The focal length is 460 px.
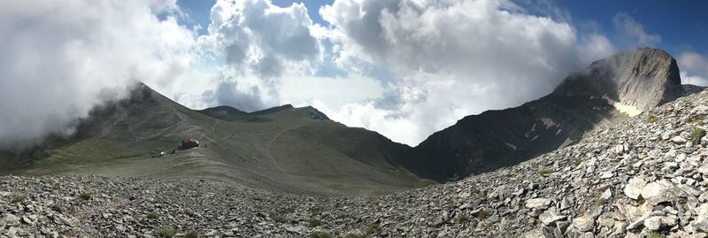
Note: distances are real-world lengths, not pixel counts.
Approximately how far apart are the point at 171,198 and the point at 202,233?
383 inches

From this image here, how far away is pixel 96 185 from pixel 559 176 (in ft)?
110

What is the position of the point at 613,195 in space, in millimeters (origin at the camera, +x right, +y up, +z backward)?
(11668, -3459, -20750)

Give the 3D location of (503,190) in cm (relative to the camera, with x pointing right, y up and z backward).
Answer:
(938, -451, -2906)

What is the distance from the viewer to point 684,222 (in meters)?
16.6

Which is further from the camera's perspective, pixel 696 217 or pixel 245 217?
pixel 245 217

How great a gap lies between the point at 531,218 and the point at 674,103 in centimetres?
1890

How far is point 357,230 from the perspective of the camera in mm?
32250

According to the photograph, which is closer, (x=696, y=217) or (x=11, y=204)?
(x=696, y=217)

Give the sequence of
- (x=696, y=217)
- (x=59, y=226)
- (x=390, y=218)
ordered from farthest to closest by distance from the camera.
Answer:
(x=390, y=218) → (x=59, y=226) → (x=696, y=217)

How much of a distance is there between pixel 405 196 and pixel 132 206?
74.2 ft

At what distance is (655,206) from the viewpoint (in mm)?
18391

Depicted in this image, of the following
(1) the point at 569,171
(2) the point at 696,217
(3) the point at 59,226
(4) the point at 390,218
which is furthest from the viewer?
(4) the point at 390,218

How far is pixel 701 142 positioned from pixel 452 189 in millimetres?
18295

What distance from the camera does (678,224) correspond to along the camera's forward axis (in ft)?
54.9

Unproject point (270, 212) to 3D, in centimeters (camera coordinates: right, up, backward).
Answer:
(-700, -785, -3866)

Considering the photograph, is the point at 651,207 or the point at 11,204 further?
the point at 11,204

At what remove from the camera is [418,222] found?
30312mm

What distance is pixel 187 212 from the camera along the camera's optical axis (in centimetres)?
3397

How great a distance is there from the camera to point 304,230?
33281 millimetres

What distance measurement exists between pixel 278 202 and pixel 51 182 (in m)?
20.2

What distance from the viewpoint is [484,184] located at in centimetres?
3434

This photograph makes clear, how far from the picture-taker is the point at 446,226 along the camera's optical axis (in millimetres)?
27562
